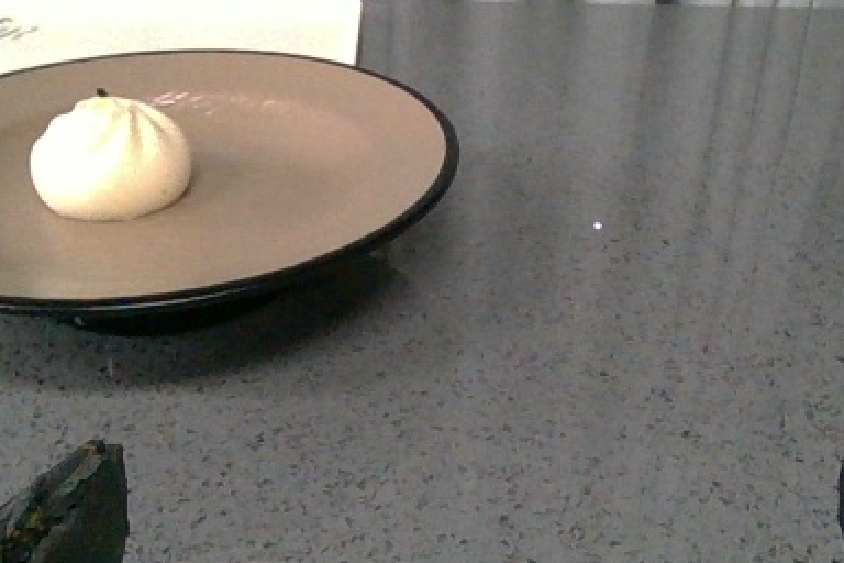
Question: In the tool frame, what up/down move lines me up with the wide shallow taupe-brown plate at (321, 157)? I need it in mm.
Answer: It's 72 mm down.

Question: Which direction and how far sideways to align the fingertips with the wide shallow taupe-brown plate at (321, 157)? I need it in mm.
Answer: That's 39 mm left.

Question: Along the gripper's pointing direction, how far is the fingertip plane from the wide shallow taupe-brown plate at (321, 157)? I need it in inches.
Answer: 10 in in the pointing direction.

